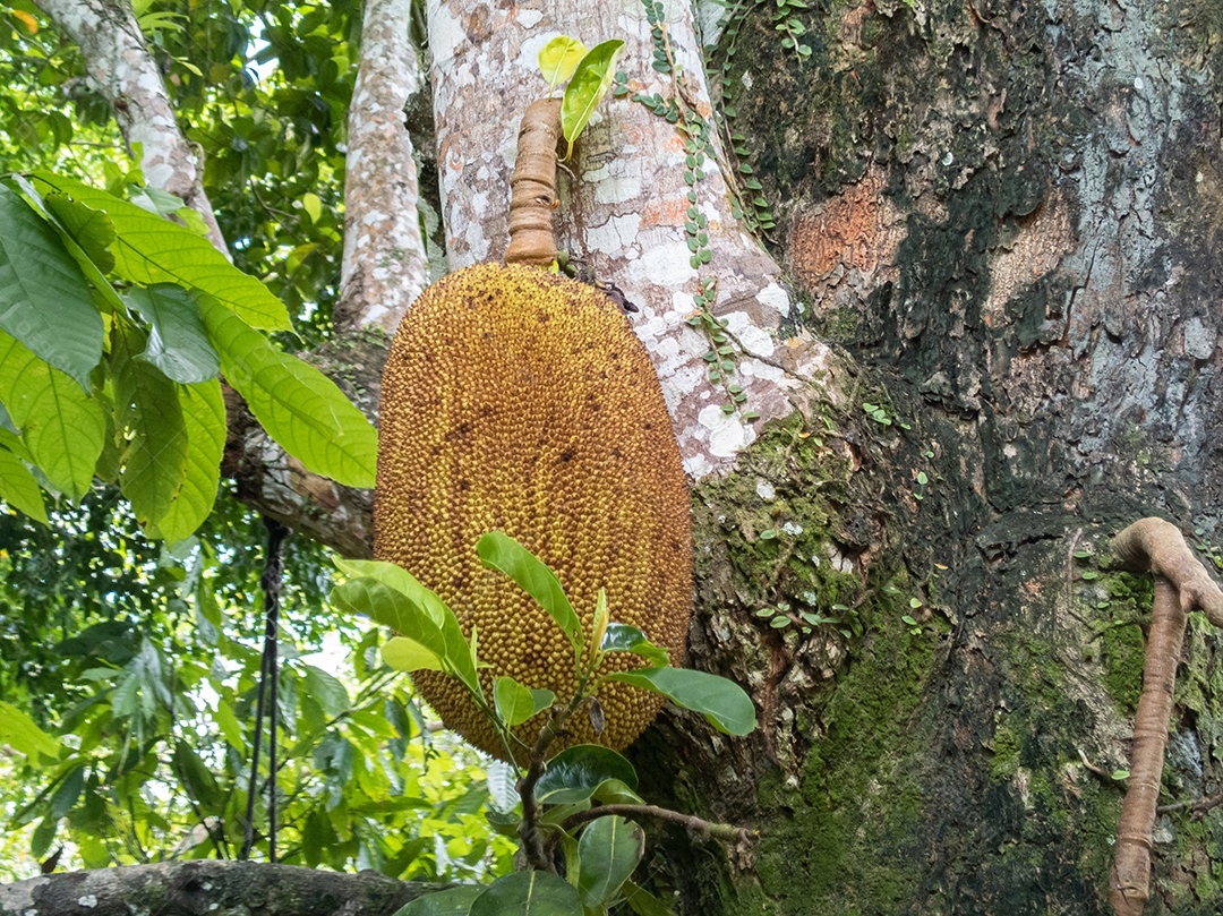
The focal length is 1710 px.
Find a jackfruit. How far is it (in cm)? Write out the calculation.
Position in the image: (536, 477)
Opposite edges: (485, 264), (587, 742)
Size in pixels = √((587 - 485)² + (742 - 264)²) = 489 px
Actual size ≈ 41.5 cm
Distance = focal length · actual size / size in pixels = 1710 · 41.5 / 489 = 145.1 cm
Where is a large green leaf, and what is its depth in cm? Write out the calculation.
Position in the image: (173, 255)
Opposite edges: (34, 173), (289, 325)
Size in pixels = √((289 - 34)² + (325 - 173)²) = 297 px
Actual size ≈ 22.3 cm
Distance = focal length · actual size / size in pixels = 1710 · 22.3 / 297 = 128.4 cm
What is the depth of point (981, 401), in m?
1.634
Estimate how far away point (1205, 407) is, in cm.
160.0
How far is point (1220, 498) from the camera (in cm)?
158.0
